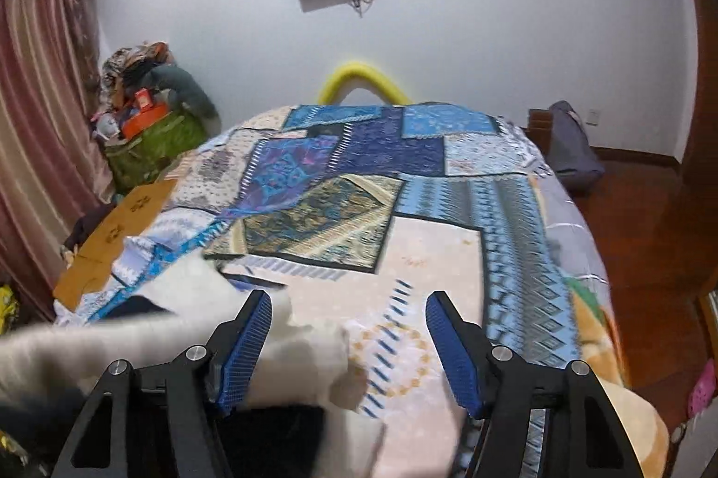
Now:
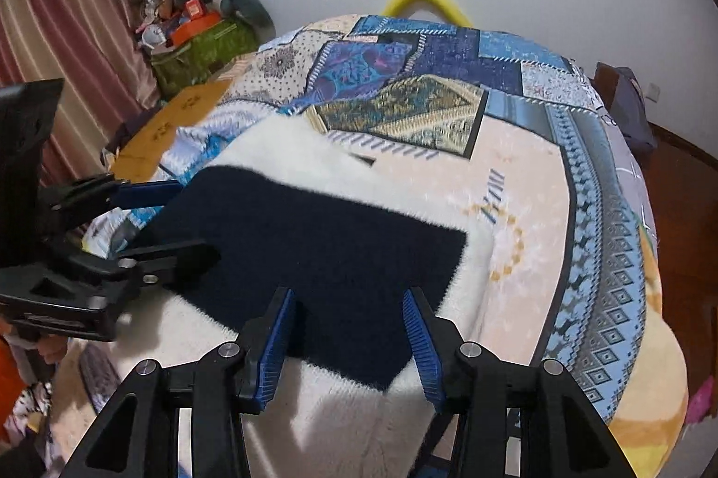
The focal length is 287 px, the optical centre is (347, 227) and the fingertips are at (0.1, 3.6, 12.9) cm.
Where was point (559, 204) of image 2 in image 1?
[471, 303]
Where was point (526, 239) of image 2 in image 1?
[432, 350]
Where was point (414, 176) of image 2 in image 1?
[318, 303]
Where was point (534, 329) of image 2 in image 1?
[451, 430]
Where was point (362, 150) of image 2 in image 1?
[274, 276]
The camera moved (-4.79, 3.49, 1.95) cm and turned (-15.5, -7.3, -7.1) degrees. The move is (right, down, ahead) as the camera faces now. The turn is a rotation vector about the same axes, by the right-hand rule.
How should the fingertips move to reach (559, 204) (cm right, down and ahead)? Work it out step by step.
In image 1: (471, 303)
Lens distortion: too large to triangulate
Depth ≈ 17.3 cm
Right of the camera ≈ 16.0 cm
Down from the camera ≈ -1.7 cm
Offset = (right, down, depth) - fingertips = (16.0, -1.7, 17.3) - (0.1, 3.6, 12.9) = (15.9, -5.3, 4.4) cm
Between the fingers? no
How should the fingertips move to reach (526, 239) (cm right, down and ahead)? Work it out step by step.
In image 1: (432, 350)
Lens distortion: too large to triangulate
Depth ≈ 16.6 cm
Right of the camera ≈ 12.0 cm
Down from the camera ≈ 0.8 cm
Offset = (right, down, depth) - fingertips = (12.0, 0.8, 16.6) - (0.1, 3.6, 12.9) = (11.9, -2.8, 3.7) cm
Between the fingers? no
